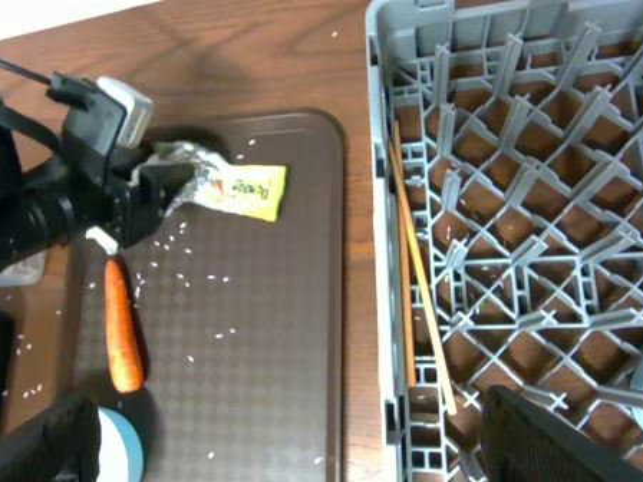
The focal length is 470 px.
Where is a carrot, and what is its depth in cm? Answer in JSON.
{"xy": [127, 370], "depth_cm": 44.9}
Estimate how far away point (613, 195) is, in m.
0.39
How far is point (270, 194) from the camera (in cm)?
46.9
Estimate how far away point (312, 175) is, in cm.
46.8
